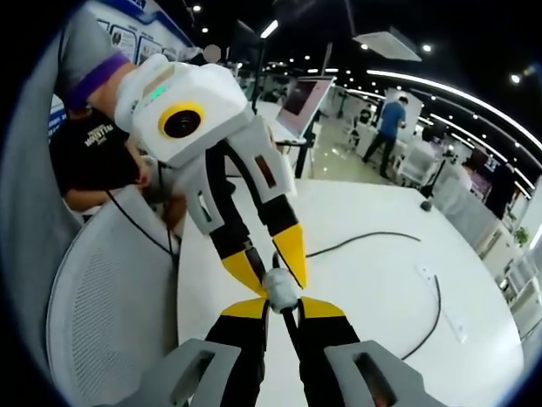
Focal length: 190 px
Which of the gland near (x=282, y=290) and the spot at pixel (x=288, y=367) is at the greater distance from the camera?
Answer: It's the spot at pixel (x=288, y=367).
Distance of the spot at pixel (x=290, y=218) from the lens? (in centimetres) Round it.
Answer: Roughly 12 cm from the viewpoint.
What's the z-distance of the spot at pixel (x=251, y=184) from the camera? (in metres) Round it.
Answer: I'd estimate 0.13 m.
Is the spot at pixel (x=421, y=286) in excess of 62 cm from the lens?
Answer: No.
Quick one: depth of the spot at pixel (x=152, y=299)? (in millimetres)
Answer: Maybe 219 mm.
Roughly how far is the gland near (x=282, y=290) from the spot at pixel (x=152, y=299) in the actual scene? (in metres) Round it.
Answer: ~0.24 m
